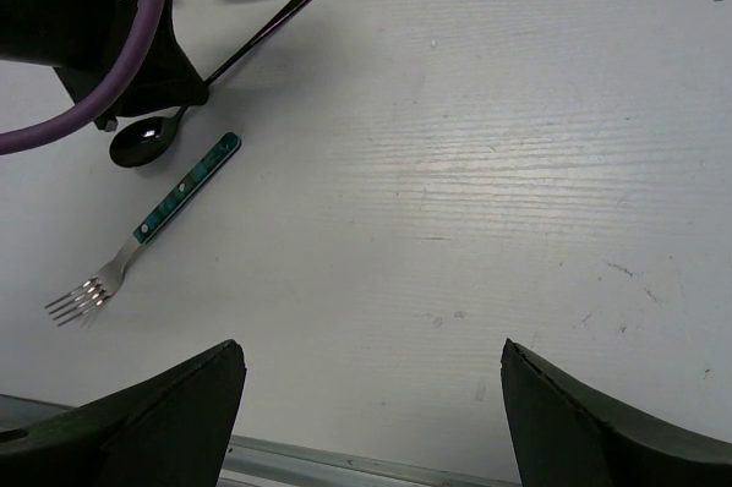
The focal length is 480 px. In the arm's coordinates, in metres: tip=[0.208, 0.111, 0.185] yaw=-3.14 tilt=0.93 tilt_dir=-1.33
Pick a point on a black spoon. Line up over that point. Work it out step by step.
Black spoon: at (142, 141)
Going straight down, the gripper lands at: (460, 325)
Offset right in the picture ≈ -0.239 m
Offset up in the picture ≈ 0.134 m
Picture right, in the arm's axes = (cos(yaw), sin(yaw)) = (cos(-3.14), sin(-3.14)) = (-1.000, -0.002)
Picture up, in the arm's axes = (-sin(yaw), cos(yaw)) = (0.002, -1.000)
Move = offset right × picture right + offset up × picture up = -0.239 × (-1.000, -0.002) + 0.134 × (0.002, -1.000) = (0.239, -0.134) m
Goal = tip + move = (0.208, 0.111) + (0.239, -0.134) = (0.447, -0.023) m
Length of the move = √(0.239² + (-0.134)²) = 0.274 m
Lined up to begin with (within 0.02 m)? 0.274 ≥ 0.02, so no
